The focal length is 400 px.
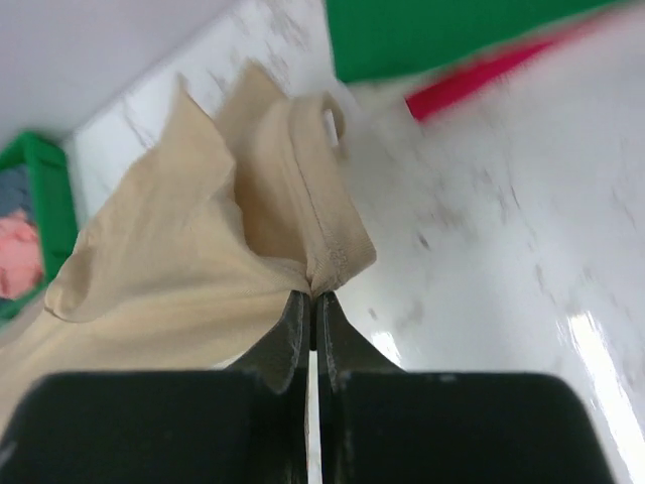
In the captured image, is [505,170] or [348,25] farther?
[505,170]

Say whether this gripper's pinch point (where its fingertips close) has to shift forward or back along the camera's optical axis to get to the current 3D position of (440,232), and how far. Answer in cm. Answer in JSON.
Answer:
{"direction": "forward", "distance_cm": 18.7}

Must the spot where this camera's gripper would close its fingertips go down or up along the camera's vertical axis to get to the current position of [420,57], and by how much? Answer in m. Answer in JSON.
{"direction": "up", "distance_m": 0.150}

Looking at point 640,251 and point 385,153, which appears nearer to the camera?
point 640,251

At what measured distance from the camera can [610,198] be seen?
28.0 centimetres

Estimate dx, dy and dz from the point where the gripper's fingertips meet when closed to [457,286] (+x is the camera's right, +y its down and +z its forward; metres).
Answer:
(0.115, 0.016, 0.178)

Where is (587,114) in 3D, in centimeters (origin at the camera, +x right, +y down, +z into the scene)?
(19.9, -9.6, 29.0)

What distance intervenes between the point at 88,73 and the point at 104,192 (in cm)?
16.0

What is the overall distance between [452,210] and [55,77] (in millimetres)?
521

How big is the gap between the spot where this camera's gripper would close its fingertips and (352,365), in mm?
71

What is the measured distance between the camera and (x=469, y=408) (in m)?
0.032

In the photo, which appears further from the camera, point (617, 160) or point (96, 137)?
point (96, 137)

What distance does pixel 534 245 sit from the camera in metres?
0.301

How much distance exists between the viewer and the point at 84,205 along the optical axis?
0.591m

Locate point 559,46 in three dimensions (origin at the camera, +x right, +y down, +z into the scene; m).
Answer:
(0.186, -0.152, 0.302)

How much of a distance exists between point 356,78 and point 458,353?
233 mm

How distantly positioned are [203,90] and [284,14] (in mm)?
134

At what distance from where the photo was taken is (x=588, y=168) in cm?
28.8

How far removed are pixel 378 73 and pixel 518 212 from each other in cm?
15.3

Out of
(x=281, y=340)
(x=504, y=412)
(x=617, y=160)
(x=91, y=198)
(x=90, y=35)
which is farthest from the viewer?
(x=91, y=198)

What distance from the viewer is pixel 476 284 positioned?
319mm

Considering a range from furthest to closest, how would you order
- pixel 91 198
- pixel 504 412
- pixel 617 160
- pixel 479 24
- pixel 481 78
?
pixel 91 198, pixel 481 78, pixel 617 160, pixel 479 24, pixel 504 412

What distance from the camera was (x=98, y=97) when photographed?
1.838ft

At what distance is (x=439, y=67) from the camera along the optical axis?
0.281 m

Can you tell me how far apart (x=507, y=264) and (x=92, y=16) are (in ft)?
1.653

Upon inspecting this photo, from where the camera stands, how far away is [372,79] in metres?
0.297

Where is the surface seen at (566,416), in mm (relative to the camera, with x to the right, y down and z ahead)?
(20, 14, 31)
